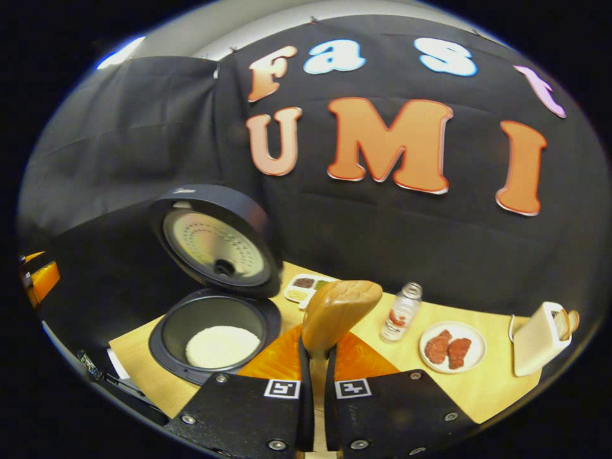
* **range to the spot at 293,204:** 29.3 inches
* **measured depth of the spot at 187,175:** 33.6 inches
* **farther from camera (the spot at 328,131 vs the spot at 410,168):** the spot at 328,131
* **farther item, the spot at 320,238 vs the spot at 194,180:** the spot at 194,180
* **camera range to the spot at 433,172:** 17.8 inches
